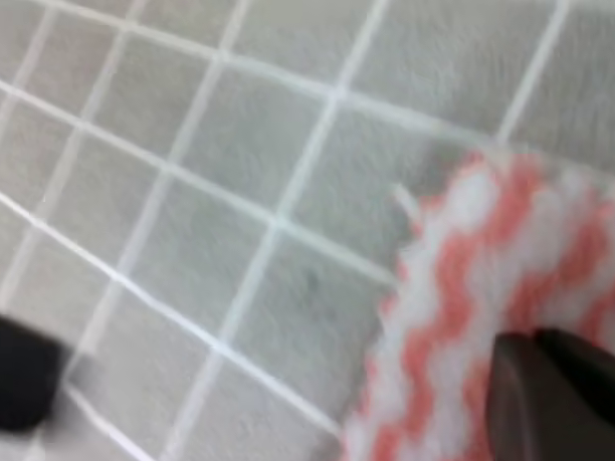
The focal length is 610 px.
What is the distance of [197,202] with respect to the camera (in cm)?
19.2

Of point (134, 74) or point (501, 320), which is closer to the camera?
point (501, 320)

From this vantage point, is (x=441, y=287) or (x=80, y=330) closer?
(x=441, y=287)

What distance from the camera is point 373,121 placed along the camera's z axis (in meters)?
0.17

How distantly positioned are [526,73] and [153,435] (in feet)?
0.46

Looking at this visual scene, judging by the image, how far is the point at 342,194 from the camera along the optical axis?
0.558 feet

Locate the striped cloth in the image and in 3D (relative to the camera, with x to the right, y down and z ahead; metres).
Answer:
(453, 284), at (0.031, 0.012, 0.130)

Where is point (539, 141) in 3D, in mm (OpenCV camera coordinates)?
(55, -21, 148)

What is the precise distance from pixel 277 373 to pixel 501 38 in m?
0.10

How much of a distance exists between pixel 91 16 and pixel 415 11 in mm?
134

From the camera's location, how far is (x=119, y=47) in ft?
0.75

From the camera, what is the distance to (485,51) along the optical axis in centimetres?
16.1

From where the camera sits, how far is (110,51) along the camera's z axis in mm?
231

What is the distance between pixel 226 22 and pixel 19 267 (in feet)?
0.38

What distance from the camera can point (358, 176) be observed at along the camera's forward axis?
16.9 cm

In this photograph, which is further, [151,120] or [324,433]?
[151,120]

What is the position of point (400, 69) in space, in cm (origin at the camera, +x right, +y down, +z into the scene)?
(2.6, -4.4, 17.1)

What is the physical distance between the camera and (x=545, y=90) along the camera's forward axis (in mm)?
150
